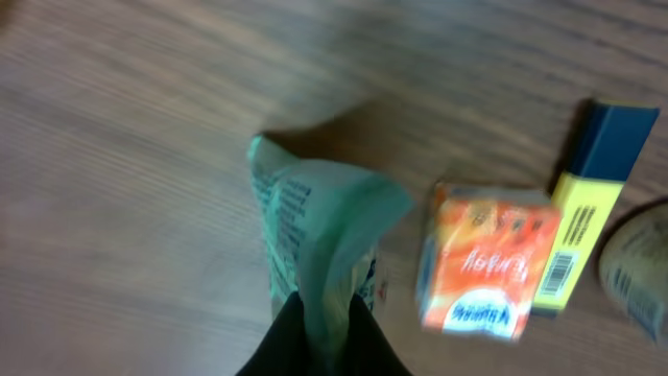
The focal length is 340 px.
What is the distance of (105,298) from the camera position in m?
0.23

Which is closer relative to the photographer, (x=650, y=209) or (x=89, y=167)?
(x=650, y=209)

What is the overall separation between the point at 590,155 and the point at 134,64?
8.39 inches

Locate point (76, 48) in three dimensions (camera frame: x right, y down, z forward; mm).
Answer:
(-124, -67, 163)

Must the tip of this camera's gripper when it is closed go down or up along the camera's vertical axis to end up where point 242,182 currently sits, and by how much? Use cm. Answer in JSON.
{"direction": "up", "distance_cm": 3.7}

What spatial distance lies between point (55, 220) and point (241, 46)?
0.16 metres

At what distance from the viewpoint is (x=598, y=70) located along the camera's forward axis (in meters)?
0.14

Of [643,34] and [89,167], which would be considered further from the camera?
[89,167]

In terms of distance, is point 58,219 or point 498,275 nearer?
point 498,275

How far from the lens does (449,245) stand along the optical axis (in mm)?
156

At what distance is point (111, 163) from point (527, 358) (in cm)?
27.6

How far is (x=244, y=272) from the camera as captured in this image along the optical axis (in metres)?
0.21

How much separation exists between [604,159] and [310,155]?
131 mm

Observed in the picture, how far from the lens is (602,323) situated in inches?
7.72

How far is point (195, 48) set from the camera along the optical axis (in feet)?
0.52

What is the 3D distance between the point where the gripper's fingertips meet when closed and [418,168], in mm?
97

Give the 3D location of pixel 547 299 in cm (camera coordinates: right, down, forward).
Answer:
(11.3, 5.9, 17.5)

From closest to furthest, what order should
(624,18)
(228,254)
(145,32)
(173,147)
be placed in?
(624,18)
(145,32)
(173,147)
(228,254)

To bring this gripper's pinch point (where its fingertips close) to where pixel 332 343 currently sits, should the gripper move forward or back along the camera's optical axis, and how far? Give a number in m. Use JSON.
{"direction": "back", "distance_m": 0.021}

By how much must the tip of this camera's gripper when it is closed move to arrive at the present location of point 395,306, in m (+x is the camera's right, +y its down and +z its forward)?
(0.039, 0.038, 0.111)

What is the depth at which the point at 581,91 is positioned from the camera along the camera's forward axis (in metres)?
0.15

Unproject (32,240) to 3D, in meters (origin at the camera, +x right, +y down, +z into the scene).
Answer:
(-0.191, 0.035, 0.215)

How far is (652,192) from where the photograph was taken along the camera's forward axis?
16.3cm

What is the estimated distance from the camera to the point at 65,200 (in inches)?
7.86

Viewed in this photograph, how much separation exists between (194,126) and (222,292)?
108 millimetres

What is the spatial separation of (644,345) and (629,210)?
9.4 centimetres

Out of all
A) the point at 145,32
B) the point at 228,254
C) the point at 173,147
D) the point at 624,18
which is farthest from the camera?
the point at 228,254
